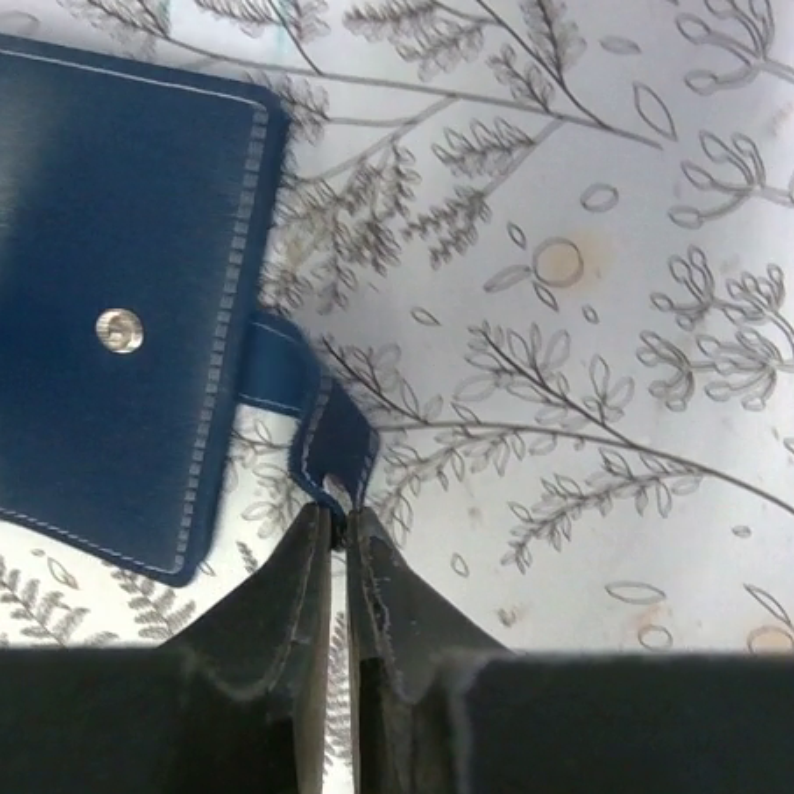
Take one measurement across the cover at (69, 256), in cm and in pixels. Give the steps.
Actual size ≈ 10.4 cm
Opposite edges: (20, 525), (107, 56)
Size in the image = sqrt((107 - 20)^2 + (525 - 56)^2) = 477 px
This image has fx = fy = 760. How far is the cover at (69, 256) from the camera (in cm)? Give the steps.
Distance = focal length * actual size / size in the image = 760 * 10.4 / 477 = 16.6 cm
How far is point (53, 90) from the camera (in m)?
0.15
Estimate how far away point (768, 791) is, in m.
0.03
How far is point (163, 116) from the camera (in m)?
0.15
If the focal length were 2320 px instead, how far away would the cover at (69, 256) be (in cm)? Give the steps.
Distance = focal length * actual size / size in the image = 2320 * 10.4 / 477 = 50.6 cm
